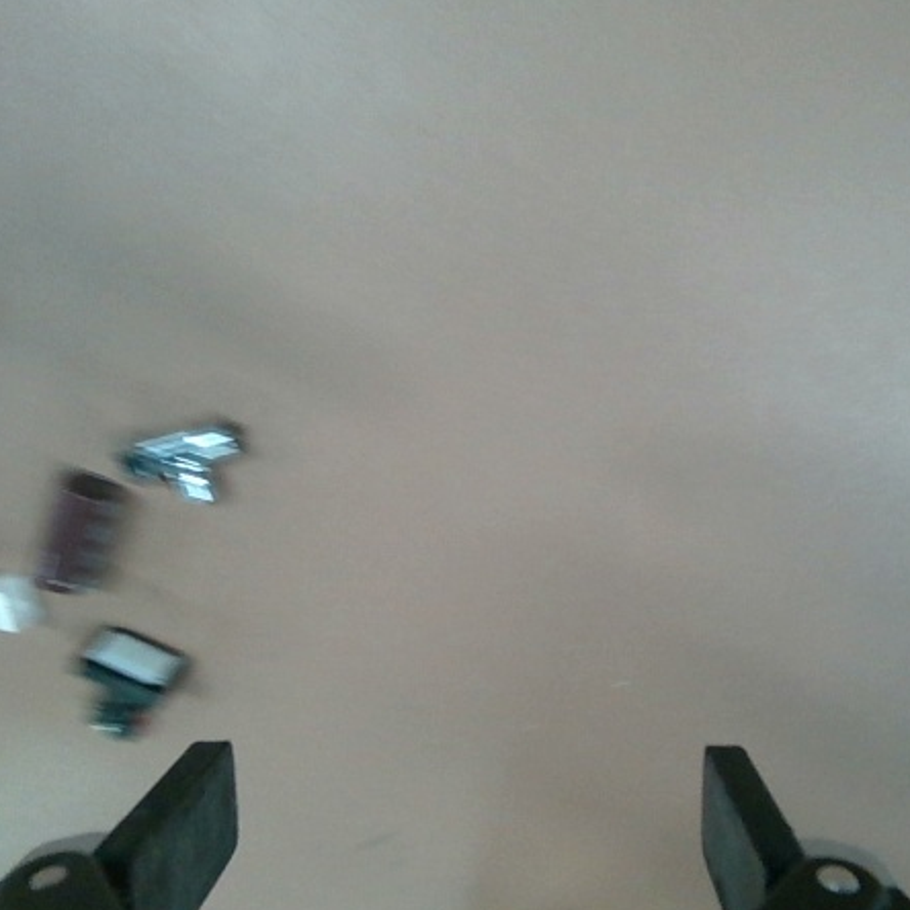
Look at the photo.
Judging from the image, the brown block at (80, 533) is about seven centimetres long.
The brown block at (80, 533) sits forty-one centimetres from the camera.
Taking depth into account, the small black switch at (130, 673) and the metal fitting at (183, 458) are twelve centimetres apart.
The camera sees the metal fitting at (183, 458) at a depth of forty-one centimetres.
